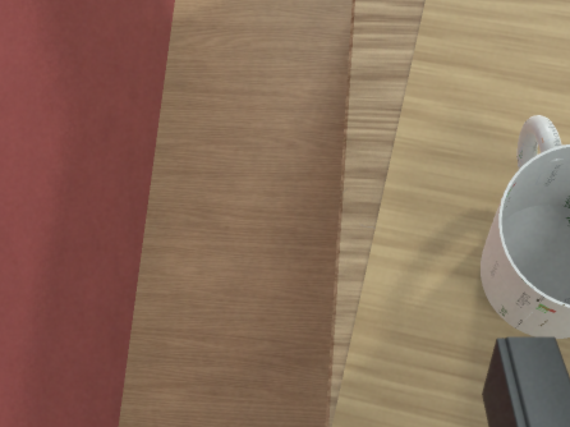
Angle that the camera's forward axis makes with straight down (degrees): 18
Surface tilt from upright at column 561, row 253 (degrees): 90
